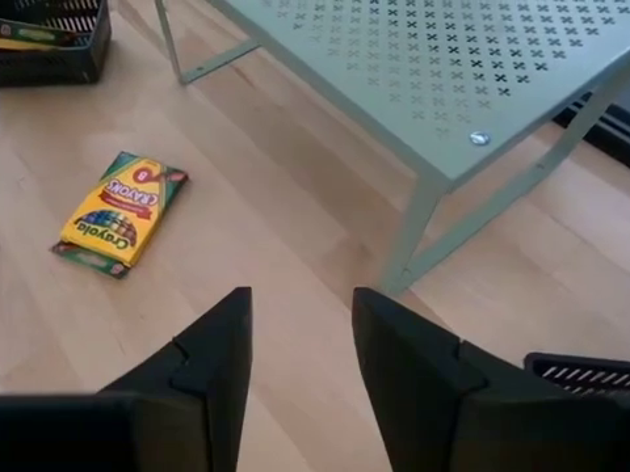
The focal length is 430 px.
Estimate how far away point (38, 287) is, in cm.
34.3
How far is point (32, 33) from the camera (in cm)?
41.9
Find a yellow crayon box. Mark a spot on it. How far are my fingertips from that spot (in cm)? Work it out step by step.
Where the fingertips would meet: at (308, 306), depth ≈ 10.9 cm
Yellow crayon box: at (121, 214), depth ≈ 35.7 cm
Ahead = object depth - fingertip depth = 35.7 - 10.9 = 24.8 cm
Right of the fingertips ≈ -13.3 cm
Down from the fingertips ≈ -3.5 cm
Distance = √(ahead² + right² + down²) = √(24.8² + (-13.3)² + (-3.5)²) = 28.4 cm
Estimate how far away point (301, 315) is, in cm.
32.4
